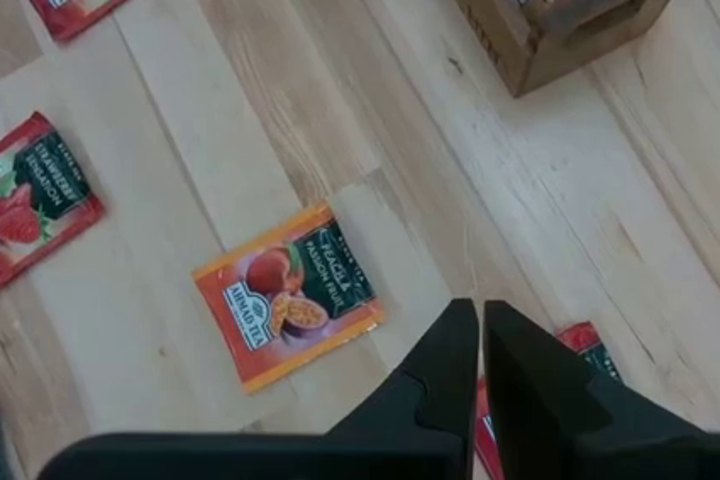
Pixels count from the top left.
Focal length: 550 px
<question>To grasp the dark green label at (44, 163), what opening width is needed?</question>
<answer>About 2.5 cm</answer>
<question>between the wooden box and the dark green label at (44, 163) which is further from camera</question>
<answer>The dark green label</answer>
